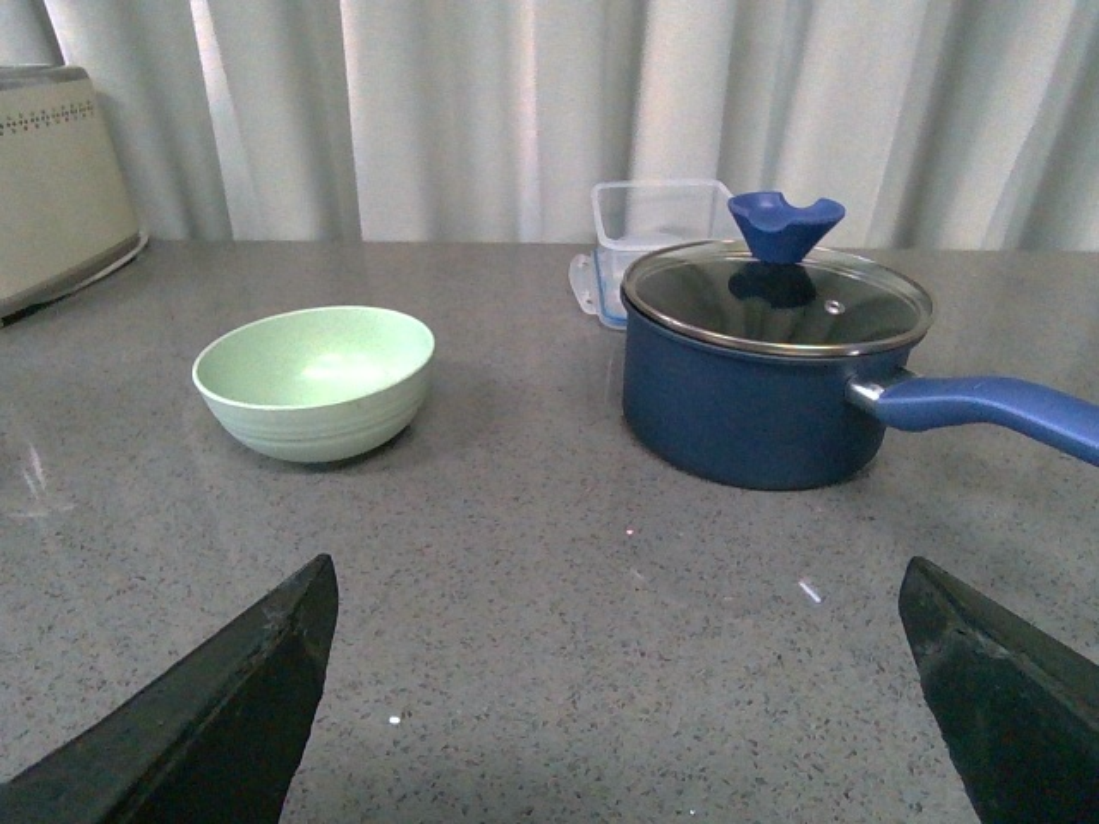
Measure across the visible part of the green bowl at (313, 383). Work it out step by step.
Physical size ≈ 11.5 cm
Edges: (202, 396), (426, 375)
Size in the image = √((426 − 202)² + (396 − 375)²) = 225 px
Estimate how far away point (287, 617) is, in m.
0.083
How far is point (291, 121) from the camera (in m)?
0.713
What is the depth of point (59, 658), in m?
0.276
